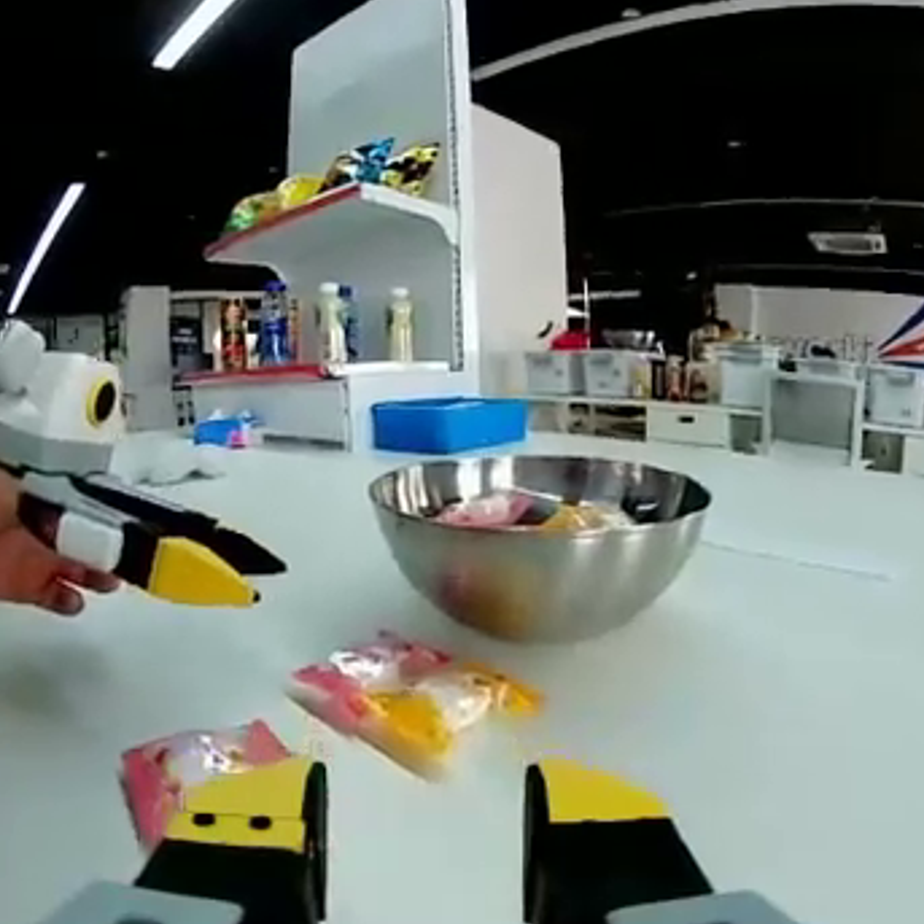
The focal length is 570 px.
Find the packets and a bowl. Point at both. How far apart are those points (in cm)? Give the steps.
Packets: pixel (413, 696), depth: about 24.3 cm
Bowl: pixel (540, 540), depth: about 24.1 cm
Gap in the image plane: about 8.9 cm
Depth gap = 24.3 - 24.1 = 0.2 cm
Distance = sqrt(gap in the image plane^2 + depth gap^2) = sqrt(8.9^2 + 0.2^2) = 8.9 cm
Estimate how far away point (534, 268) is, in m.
3.265
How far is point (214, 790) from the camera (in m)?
0.082
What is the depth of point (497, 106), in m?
3.289
